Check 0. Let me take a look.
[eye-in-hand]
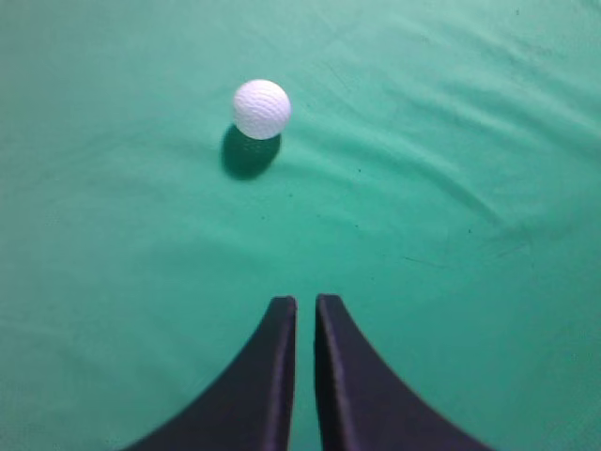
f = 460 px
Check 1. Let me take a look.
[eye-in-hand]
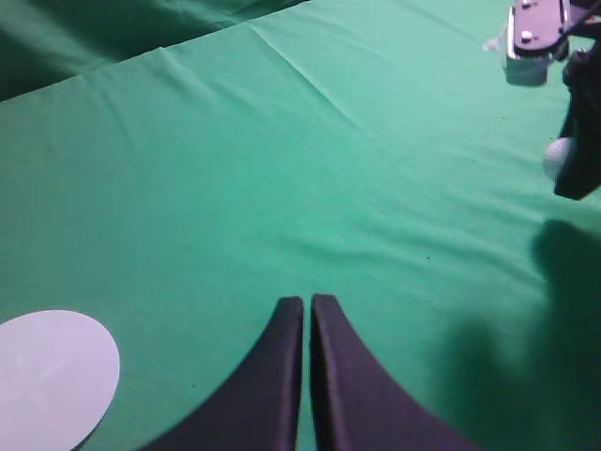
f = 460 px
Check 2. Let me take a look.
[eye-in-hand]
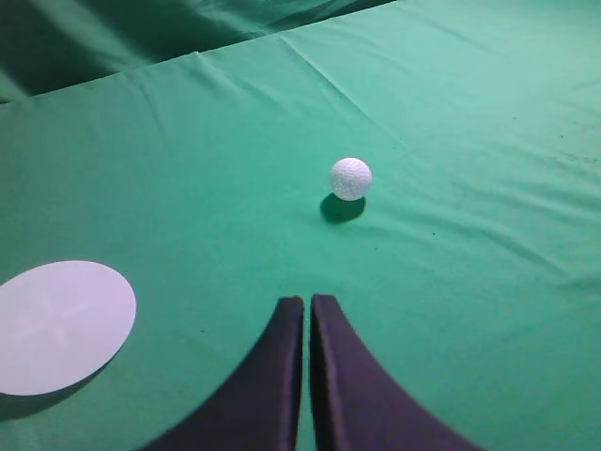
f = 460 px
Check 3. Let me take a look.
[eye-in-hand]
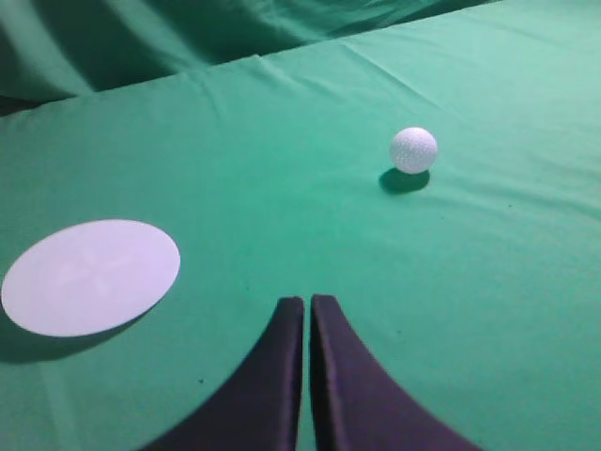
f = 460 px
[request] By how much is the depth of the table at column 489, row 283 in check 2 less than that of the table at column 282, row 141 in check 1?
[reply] 14.1 cm
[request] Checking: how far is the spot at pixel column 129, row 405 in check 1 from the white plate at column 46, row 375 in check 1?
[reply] 6.7 cm
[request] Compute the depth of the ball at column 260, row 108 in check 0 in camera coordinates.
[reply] 30.4 cm
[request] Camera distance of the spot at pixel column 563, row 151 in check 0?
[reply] 35.4 cm
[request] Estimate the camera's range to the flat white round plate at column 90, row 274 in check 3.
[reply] 33.9 cm
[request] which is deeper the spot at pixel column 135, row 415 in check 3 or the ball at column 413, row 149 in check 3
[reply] the ball at column 413, row 149 in check 3
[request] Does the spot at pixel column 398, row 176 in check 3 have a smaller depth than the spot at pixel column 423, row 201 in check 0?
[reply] no
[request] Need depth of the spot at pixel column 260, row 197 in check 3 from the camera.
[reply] 40.9 cm
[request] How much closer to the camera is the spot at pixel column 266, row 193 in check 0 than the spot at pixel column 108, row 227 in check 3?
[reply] 6.0 cm
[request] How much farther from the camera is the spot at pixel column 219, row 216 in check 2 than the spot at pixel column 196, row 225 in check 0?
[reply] 13.3 cm
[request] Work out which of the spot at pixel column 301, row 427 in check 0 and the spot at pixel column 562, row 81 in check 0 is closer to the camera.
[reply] the spot at pixel column 301, row 427 in check 0
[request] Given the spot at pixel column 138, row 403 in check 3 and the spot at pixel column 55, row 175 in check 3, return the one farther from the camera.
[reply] the spot at pixel column 55, row 175 in check 3
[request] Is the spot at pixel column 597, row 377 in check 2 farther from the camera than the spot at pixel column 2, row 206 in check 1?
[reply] no
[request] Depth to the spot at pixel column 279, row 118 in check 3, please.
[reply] 53.3 cm
